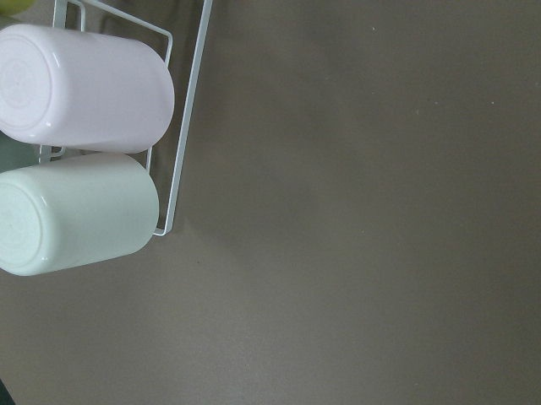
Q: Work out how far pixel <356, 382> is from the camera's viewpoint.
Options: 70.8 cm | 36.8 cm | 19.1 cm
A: 36.8 cm
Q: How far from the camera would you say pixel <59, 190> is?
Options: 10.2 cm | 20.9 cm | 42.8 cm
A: 20.9 cm
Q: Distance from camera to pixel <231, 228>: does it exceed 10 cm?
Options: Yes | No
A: Yes
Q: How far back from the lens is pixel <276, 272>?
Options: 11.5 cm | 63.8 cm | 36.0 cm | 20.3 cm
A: 36.0 cm
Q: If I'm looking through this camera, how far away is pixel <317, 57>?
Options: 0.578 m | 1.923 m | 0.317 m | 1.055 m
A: 0.317 m
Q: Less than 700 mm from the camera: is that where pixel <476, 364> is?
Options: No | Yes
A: Yes
